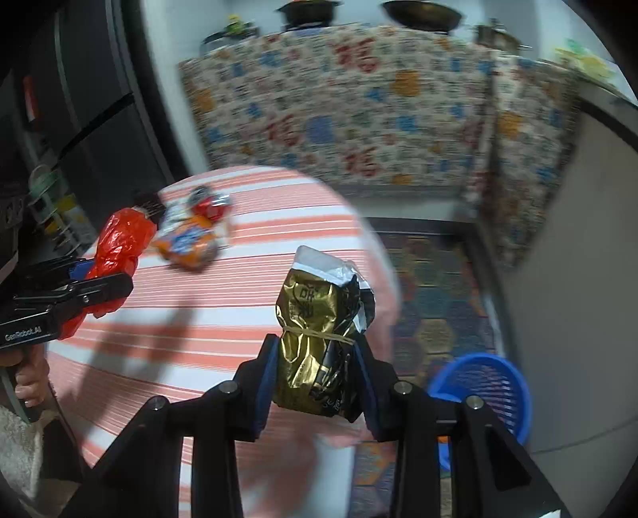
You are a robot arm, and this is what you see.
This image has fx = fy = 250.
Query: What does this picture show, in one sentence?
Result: It shows two grippers holding shiny packets over a striped round table in what looks like a kitchen.
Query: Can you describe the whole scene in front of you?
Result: A gripper holds a gold and black foil packet with a band around it, above a round table with a red and white striped cloth. On the left, a hand works another gripper holding a red packet, and more packets lie on the table. Behind are a counter draped with patterned cloth, some pans on top, a patterned floor and a blue plastic basket.
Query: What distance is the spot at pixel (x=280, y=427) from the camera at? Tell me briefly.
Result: About 0.219 meters from the camera.
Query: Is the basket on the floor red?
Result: No, it's blue.
